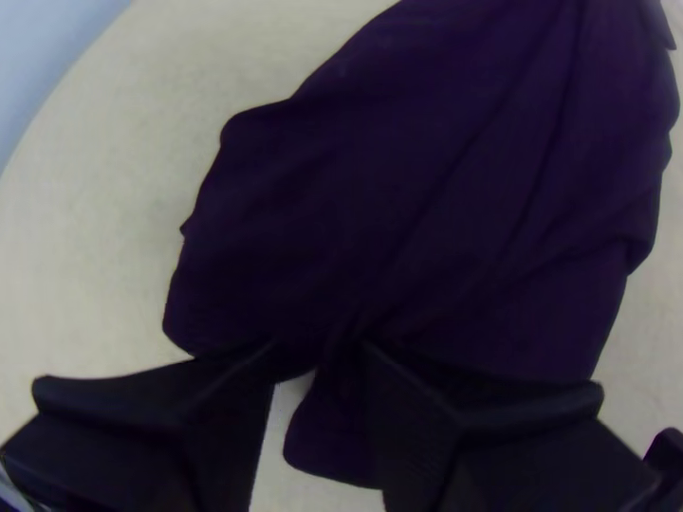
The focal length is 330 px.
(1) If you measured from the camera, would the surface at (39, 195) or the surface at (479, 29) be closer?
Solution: surface at (479, 29)
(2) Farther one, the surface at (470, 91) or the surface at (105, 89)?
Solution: surface at (105, 89)
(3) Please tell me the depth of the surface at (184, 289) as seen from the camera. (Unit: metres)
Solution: 0.113
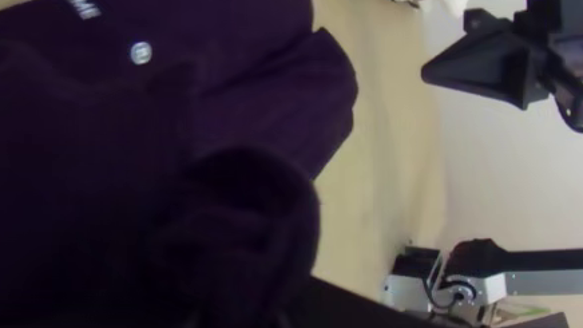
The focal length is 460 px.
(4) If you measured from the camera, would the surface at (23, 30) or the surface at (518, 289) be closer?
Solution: surface at (23, 30)
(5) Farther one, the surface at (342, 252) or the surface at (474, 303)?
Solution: surface at (474, 303)
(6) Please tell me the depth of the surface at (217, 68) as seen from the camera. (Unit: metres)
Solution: 0.232
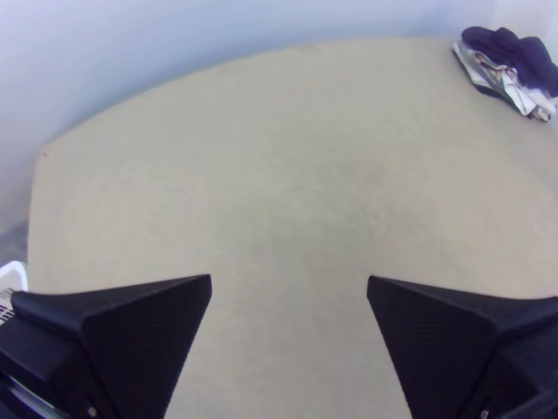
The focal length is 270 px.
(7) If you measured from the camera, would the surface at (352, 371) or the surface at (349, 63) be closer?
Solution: surface at (352, 371)
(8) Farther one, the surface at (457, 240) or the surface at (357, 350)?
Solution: surface at (457, 240)
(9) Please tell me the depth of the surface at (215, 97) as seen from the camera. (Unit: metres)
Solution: 0.403
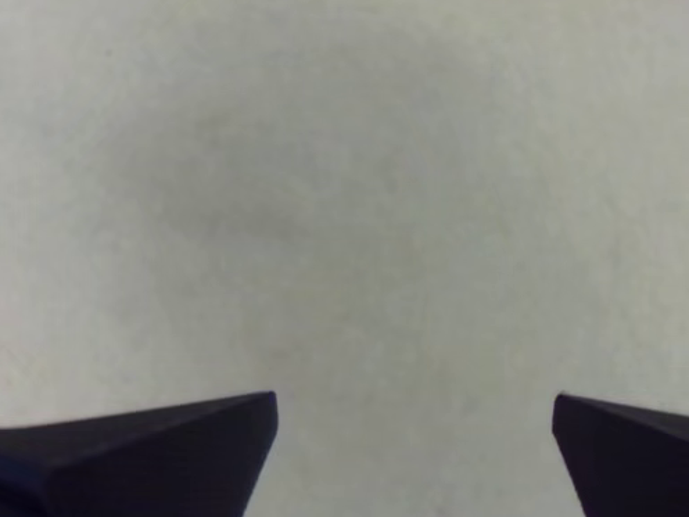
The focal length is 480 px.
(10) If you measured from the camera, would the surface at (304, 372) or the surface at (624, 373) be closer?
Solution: surface at (304, 372)
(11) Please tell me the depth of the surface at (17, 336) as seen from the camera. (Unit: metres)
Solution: 0.176
